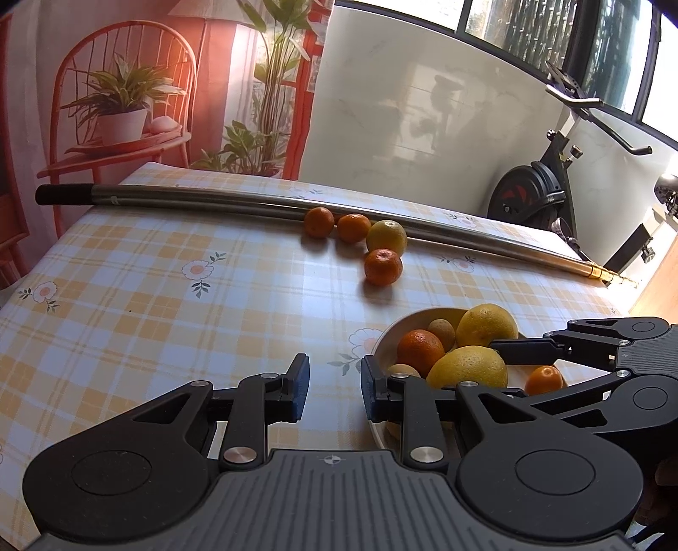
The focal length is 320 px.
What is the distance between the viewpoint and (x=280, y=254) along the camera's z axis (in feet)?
1.099

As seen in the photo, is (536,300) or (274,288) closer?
(274,288)

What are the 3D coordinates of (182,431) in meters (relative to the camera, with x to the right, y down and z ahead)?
(-0.037, 0.036, 0.066)

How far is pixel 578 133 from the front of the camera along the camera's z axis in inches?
42.00

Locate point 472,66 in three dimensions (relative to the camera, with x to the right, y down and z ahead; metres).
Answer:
(0.650, -1.030, 1.112)

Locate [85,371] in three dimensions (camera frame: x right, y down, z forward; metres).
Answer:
(-0.183, 0.063, 0.175)

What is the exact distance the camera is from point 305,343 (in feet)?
0.816

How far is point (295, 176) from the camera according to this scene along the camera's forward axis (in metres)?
1.253

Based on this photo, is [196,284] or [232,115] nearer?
[196,284]

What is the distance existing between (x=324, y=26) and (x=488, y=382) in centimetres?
121.9

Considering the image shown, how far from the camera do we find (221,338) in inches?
9.21

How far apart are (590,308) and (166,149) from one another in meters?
1.050

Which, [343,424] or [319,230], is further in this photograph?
[319,230]

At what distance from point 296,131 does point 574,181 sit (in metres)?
1.289

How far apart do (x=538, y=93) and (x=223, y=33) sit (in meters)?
1.480

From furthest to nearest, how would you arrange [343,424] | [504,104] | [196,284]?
1. [504,104]
2. [196,284]
3. [343,424]

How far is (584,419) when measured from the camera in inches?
3.55

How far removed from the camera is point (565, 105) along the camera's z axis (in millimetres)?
1144

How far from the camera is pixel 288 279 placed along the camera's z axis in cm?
30.5

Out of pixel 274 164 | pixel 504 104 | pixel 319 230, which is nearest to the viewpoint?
pixel 319 230

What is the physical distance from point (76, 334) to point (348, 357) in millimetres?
230

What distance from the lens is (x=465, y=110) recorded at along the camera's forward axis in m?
1.265

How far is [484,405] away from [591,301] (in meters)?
0.508
